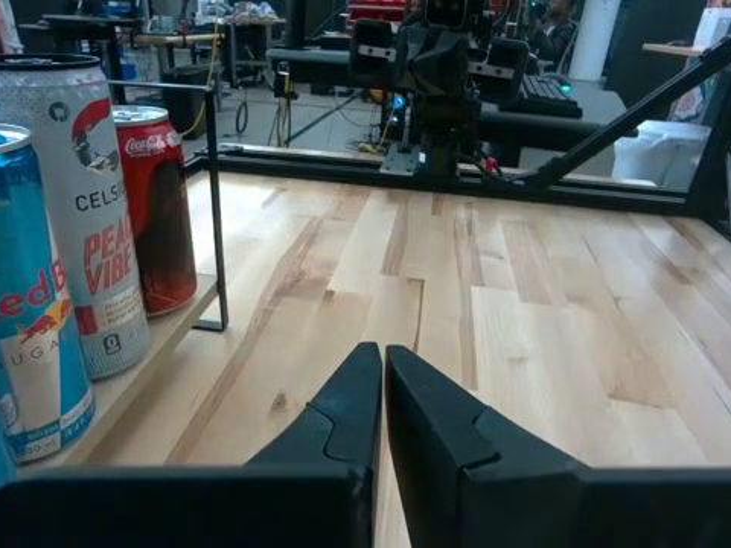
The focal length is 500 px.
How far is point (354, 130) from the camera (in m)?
4.270
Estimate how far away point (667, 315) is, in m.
0.437
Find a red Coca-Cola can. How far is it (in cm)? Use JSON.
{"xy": [153, 157], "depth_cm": 27.2}
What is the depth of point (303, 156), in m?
0.812
